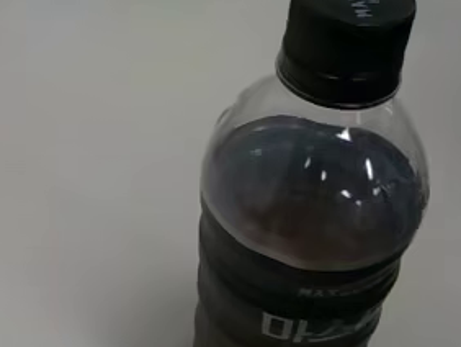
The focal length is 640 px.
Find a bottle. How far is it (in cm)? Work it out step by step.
Position in the image: (308, 229)
Edges: (205, 155), (411, 243)
Size in pixels = √((411 − 205)² + (243 − 155)²) = 224 px
Physical size ≈ 6.6 cm
Depth = focal length × physical size ÷ size in pixels = 640 × 6.6 ÷ 224 = 18.9 cm
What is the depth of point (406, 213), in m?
0.180
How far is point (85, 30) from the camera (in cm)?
47.0
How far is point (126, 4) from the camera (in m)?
0.496
